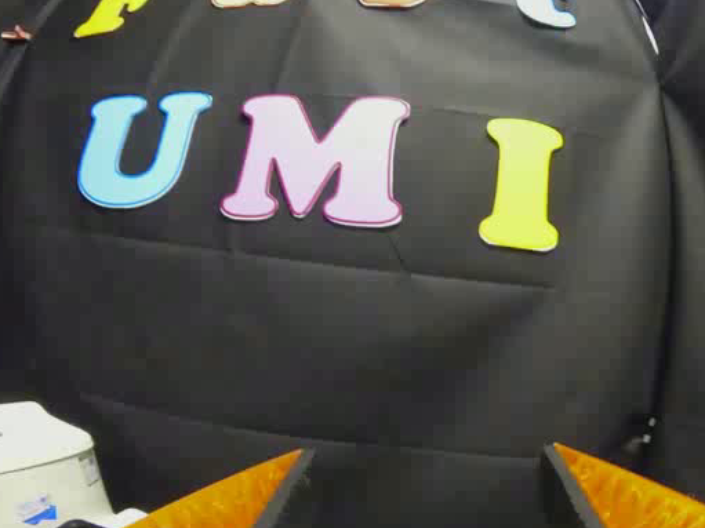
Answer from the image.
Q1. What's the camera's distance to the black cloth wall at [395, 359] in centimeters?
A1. Around 79.4cm.

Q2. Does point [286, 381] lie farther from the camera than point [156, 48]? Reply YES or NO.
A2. NO

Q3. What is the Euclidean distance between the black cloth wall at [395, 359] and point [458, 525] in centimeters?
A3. approx 39.7cm

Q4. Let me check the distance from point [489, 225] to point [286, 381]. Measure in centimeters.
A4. Straight line: 50.9cm.

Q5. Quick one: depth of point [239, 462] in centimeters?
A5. Around 76.8cm.

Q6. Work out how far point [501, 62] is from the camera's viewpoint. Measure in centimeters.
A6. 92.9cm or so.

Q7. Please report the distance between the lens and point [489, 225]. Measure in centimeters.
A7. About 83.4cm from the camera.

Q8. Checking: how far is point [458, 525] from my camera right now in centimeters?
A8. Approximately 70.2cm.

